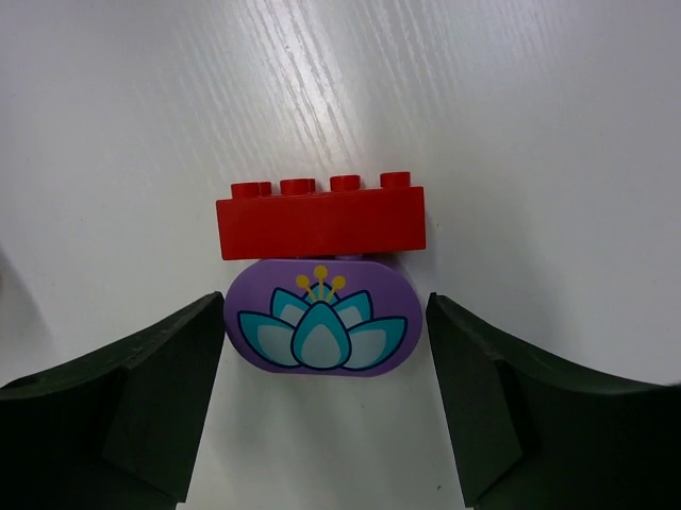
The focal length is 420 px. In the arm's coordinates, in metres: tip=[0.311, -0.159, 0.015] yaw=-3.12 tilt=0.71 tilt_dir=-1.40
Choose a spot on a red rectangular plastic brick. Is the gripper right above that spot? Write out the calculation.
Red rectangular plastic brick: pixel (319, 221)
Where the gripper would land: (325, 307)
Error right in the image ≈ 0.002 m
Error up in the image ≈ 0.032 m
Image right, in the arm's axes = (cos(yaw), sin(yaw)) = (cos(-3.12), sin(-3.12)) = (-1.000, -0.022)
Image up, in the arm's axes = (-sin(yaw), cos(yaw)) = (0.022, -1.000)
Move = error right · image right + error up · image up = 0.002 · (-1.000, -0.022) + 0.032 · (0.022, -1.000) = (-0.001, -0.032) m
Goal = tip + move = (0.311, -0.159) + (-0.001, -0.032) = (0.310, -0.191) m
Length of the move = √((-0.001)² + (-0.032)²) = 0.032 m
Lined up (within 0.02 m)? 0.032 ≥ 0.02, so no
